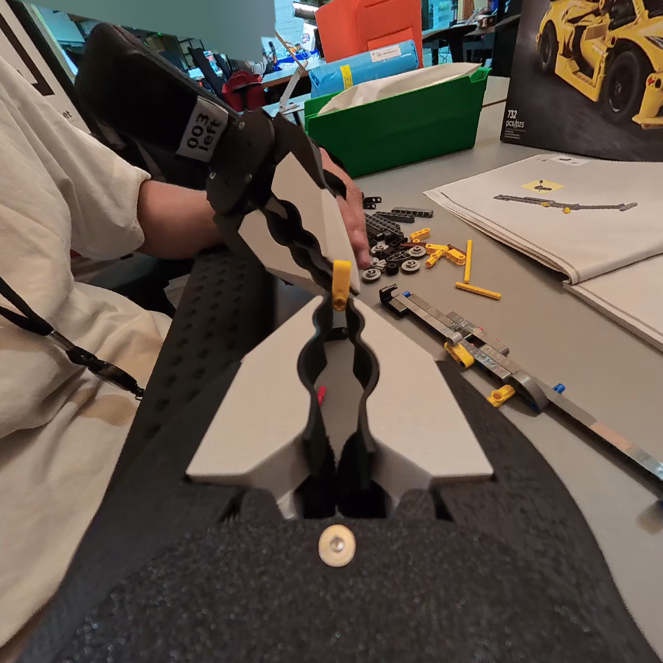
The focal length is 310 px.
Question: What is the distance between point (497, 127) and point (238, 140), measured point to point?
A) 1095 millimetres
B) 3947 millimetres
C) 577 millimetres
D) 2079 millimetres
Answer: C)

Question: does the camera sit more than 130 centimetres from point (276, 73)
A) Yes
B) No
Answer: A)

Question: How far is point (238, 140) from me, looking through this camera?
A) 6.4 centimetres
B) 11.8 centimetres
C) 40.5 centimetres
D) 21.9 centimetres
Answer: D)

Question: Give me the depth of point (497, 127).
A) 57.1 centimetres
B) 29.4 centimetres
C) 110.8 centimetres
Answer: A)

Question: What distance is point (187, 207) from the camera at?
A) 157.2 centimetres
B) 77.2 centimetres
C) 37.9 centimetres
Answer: C)

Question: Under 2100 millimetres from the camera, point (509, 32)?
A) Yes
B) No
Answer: A)

